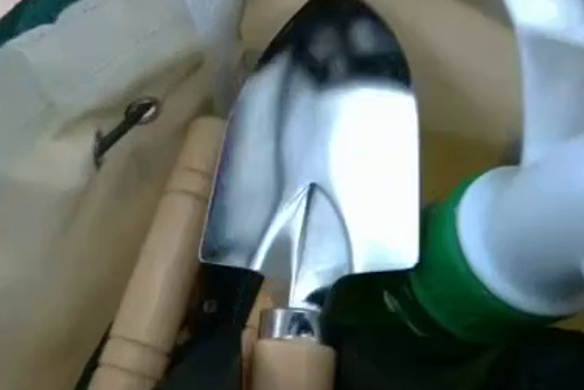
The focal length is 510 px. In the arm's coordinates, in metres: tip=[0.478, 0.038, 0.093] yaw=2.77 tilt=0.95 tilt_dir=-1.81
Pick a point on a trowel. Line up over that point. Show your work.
Trowel: pixel (314, 218)
Spot straight below the gripper: (283, 346)
Error right in the image ~ 0.009 m
Error up in the image ~ 0.019 m
Image right, in the arm's axes = (cos(yaw), sin(yaw)) = (cos(2.77), sin(2.77)) = (-0.932, 0.363)
Image up, in the arm's axes = (-sin(yaw), cos(yaw)) = (-0.363, -0.932)
Move = error right * image right + error up * image up = 0.009 * (-0.932, 0.363) + 0.019 * (-0.363, -0.932) = (-0.015, -0.014) m
New position = tip + move = (0.478, 0.038) + (-0.015, -0.014) = (0.463, 0.024) m
Distance to move = sqrt((-0.015)**2 + (-0.014)**2) = 0.021 m
Lined up before moving (within 0.02 m)? 0.021 >= 0.02, so no
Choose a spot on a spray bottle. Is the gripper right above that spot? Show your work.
Spray bottle: pixel (544, 210)
Spot straight below the gripper: (283, 346)
Error right in the image ~ 0.048 m
Error up in the image ~ 0.010 m
Image right, in the arm's axes = (cos(yaw), sin(yaw)) = (cos(2.77), sin(2.77)) = (-0.932, 0.363)
Image up, in the arm's axes = (-sin(yaw), cos(yaw)) = (-0.363, -0.932)
Move = error right * image right + error up * image up = 0.048 * (-0.932, 0.363) + 0.010 * (-0.363, -0.932) = (-0.048, 0.008) m
New position = tip + move = (0.478, 0.038) + (-0.048, 0.008) = (0.430, 0.046) m
Distance to move = sqrt((-0.048)**2 + 0.008**2) = 0.049 m
Lined up (within 0.02 m)? 0.049 >= 0.02, so no
